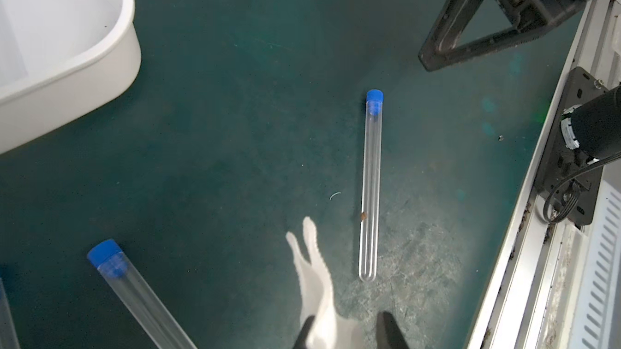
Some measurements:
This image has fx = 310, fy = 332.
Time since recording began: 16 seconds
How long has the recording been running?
The recording has been running for 16 seconds.
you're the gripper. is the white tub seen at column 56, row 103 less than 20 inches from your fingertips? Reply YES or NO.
YES
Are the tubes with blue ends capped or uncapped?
Capped
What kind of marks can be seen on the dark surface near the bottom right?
Pale scuffs and smudges
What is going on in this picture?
A gripper holding something white and tissue-like is above a dark green surface with clear blue-capped tubes and part of a white tub.
